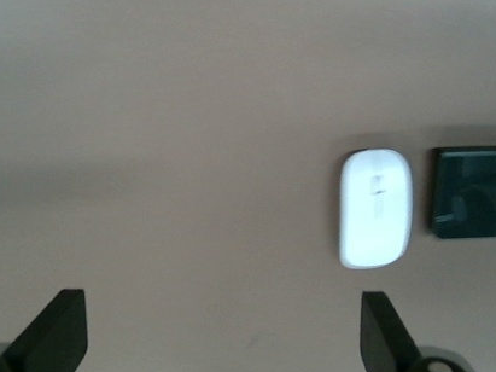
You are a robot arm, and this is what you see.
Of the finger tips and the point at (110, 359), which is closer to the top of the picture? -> the finger tips
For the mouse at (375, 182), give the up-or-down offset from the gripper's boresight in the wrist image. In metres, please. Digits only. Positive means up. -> 0.006
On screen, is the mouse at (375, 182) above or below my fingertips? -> above
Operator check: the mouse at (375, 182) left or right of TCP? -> right
